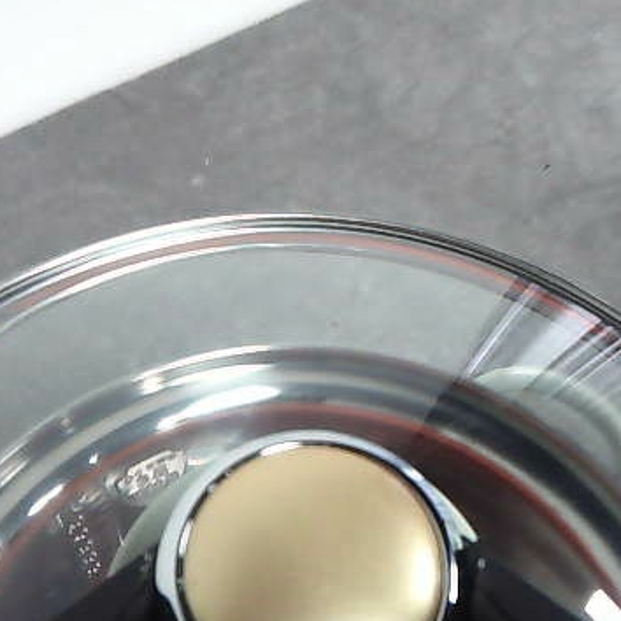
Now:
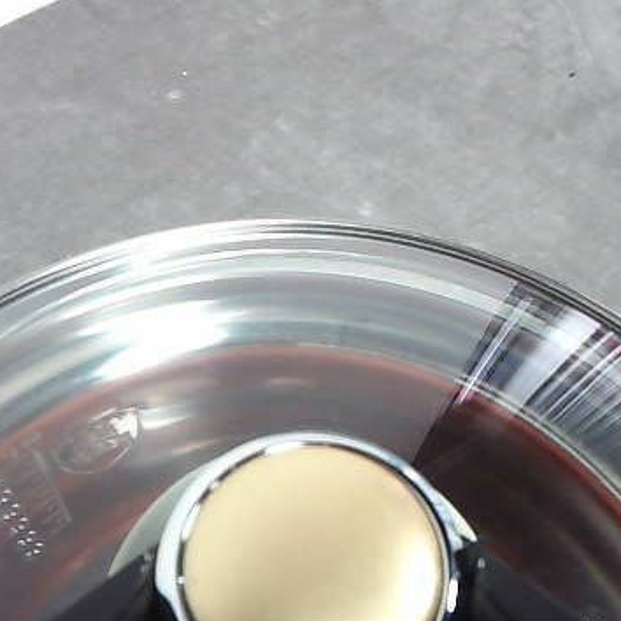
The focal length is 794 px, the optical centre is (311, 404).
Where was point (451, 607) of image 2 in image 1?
moved
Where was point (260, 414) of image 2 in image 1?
hidden
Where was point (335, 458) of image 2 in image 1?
moved
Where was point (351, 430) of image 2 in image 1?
hidden
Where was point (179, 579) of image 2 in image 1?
moved
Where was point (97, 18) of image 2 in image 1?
[129, 111]
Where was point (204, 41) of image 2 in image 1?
[223, 133]
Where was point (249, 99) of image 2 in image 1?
[264, 184]
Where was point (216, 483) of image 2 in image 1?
moved
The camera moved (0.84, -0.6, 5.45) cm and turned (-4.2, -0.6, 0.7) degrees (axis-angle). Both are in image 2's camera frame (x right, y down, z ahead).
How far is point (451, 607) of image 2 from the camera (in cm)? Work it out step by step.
Same point in image 1: it moved, so can't triangulate
Depth ≈ 11.3 cm
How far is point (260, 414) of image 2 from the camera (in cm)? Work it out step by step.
Same point in image 1: hidden, so can't triangulate
Depth ≈ 19.4 cm
